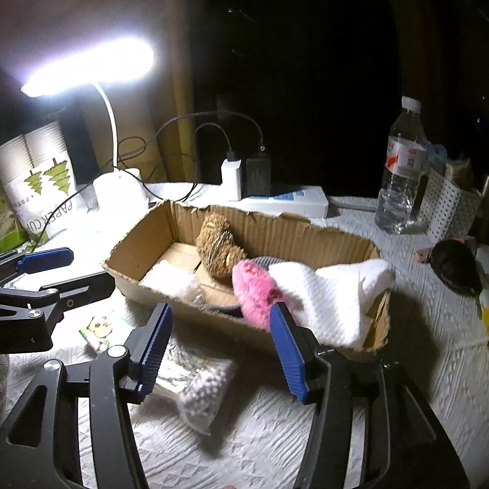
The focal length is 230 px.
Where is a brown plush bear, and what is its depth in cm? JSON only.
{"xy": [217, 245], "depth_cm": 24.7}
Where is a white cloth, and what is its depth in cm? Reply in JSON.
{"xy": [333, 297], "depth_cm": 17.3}
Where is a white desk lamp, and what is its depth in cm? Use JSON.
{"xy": [119, 188], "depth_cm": 37.0}
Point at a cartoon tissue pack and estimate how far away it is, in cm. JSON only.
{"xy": [102, 329], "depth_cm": 19.4}
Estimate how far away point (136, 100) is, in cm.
43.2
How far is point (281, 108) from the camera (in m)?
0.491
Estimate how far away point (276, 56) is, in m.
0.412
